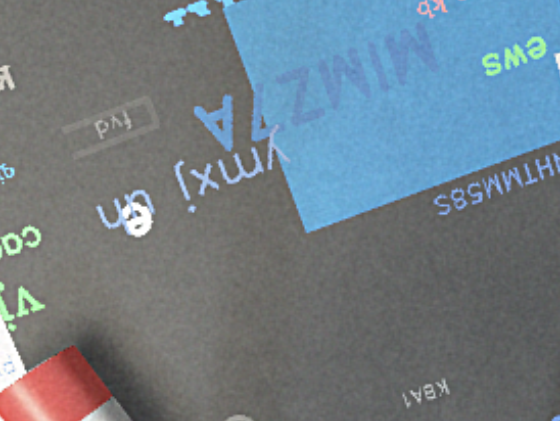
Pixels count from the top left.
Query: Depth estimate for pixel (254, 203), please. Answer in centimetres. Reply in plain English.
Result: Along the camera's viewing axis, pixel (254, 203) is 17.1 cm out.
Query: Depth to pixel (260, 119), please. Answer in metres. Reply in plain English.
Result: The camera is separated from pixel (260, 119) by 0.171 m.
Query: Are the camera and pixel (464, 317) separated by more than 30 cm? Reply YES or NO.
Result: NO
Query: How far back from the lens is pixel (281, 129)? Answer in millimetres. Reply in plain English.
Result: Looking through the camera, pixel (281, 129) is about 171 mm away.
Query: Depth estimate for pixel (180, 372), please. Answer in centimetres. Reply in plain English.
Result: The distance from the camera to pixel (180, 372) is 17.4 cm.
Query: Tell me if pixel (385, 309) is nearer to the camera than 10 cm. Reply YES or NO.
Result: NO
